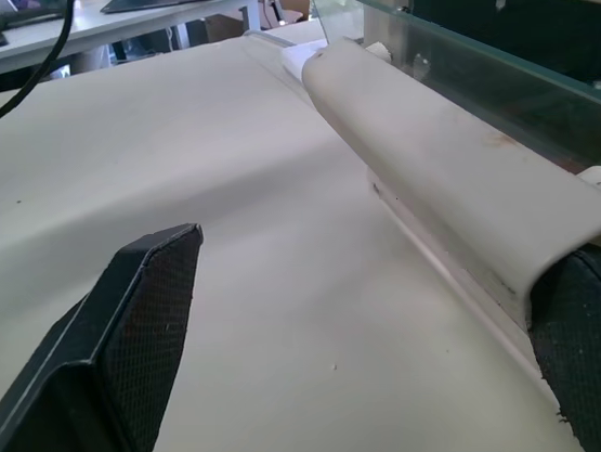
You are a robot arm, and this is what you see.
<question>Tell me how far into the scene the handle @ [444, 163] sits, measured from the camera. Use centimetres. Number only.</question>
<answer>10.5</answer>
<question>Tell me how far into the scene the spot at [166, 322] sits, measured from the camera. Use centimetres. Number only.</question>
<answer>7.8</answer>
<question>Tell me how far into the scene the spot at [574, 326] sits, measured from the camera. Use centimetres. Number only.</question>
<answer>7.4</answer>
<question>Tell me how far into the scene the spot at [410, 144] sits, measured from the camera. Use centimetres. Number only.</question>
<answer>11.4</answer>
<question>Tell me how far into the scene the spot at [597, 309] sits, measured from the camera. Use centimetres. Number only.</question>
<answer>6.9</answer>
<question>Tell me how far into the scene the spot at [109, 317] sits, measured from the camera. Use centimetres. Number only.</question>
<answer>6.2</answer>
